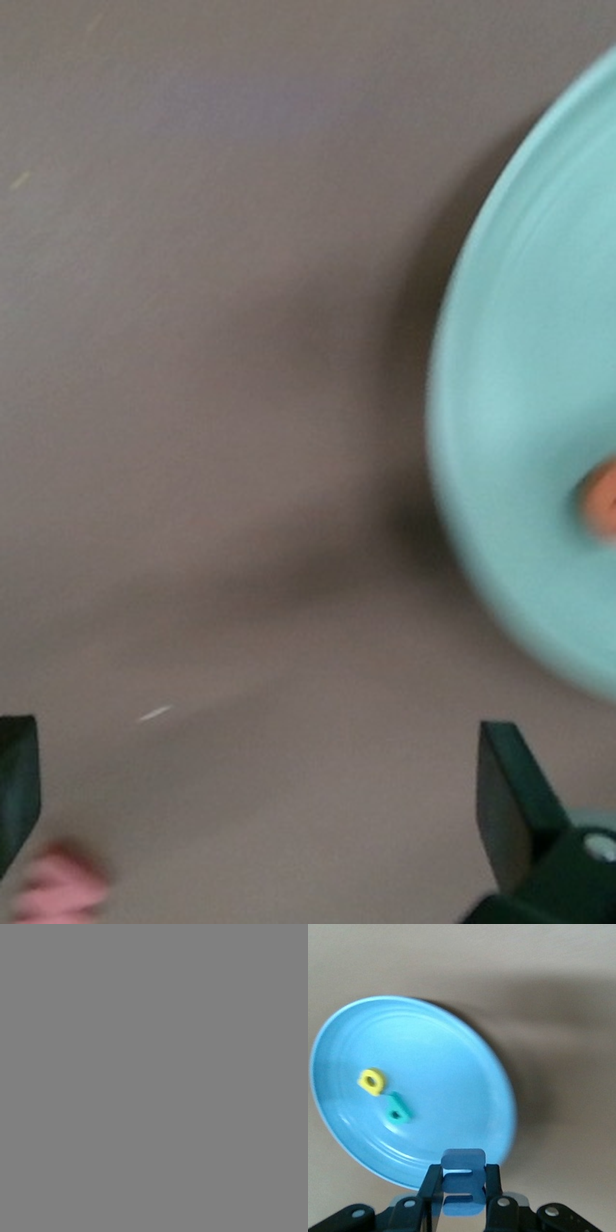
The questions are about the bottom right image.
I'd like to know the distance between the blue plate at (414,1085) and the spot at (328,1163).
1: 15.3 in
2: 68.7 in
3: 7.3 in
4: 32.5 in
3: 7.3 in
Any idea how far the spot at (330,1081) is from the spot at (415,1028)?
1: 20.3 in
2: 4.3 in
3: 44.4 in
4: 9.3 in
2: 4.3 in
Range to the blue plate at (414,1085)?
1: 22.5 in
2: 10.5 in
2: 10.5 in
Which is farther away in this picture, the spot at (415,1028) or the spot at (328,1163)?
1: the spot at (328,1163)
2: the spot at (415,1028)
1: the spot at (328,1163)
